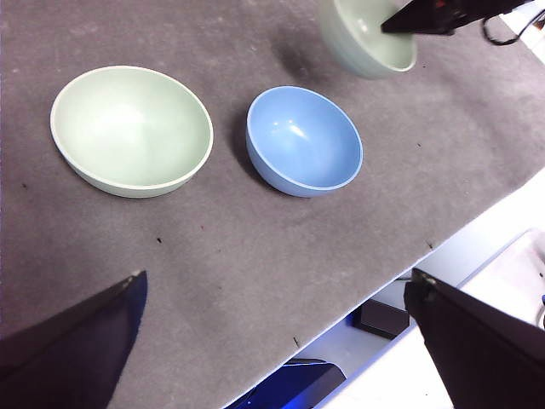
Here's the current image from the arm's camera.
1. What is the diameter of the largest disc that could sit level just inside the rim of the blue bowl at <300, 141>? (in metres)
0.133
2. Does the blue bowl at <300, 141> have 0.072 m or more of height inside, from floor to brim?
no
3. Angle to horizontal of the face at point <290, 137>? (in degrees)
17
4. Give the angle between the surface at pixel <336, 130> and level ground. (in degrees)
58
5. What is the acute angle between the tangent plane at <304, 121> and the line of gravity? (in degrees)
39
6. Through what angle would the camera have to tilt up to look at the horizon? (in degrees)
55
